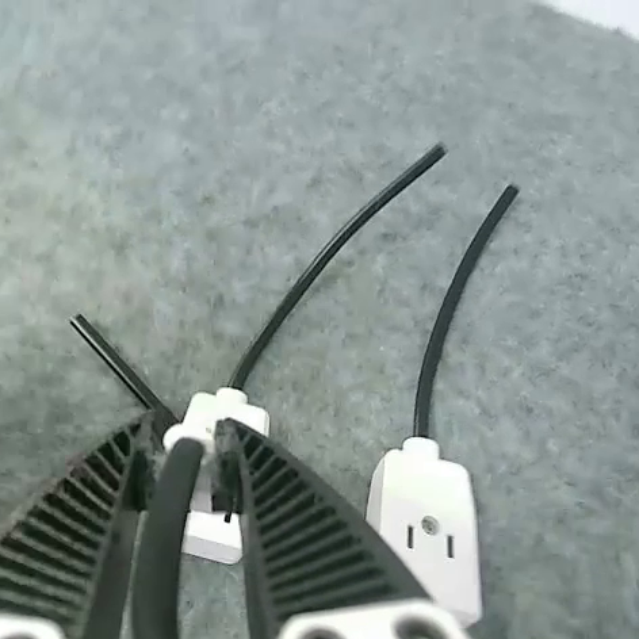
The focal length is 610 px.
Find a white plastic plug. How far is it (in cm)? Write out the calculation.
Location: (211, 540)
Edges: (190, 554), (226, 387)
Size in pixels = √((226 − 190)² + (554 − 387)²) = 171 px
Actual size ≈ 5.4 cm
Depth = focal length × actual size ÷ size in pixels = 610 × 5.4 ÷ 171 = 19.3 cm
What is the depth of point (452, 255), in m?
0.26
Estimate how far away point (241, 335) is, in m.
0.24
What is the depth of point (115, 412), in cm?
22.5
